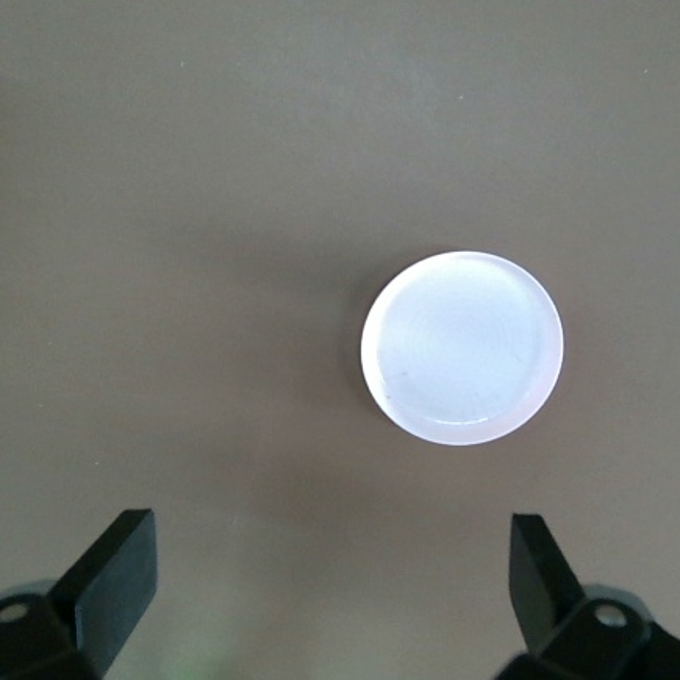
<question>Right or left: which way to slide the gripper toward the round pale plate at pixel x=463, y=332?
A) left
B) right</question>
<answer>B</answer>
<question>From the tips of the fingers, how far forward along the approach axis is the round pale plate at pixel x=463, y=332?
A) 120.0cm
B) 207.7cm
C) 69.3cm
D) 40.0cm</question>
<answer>D</answer>
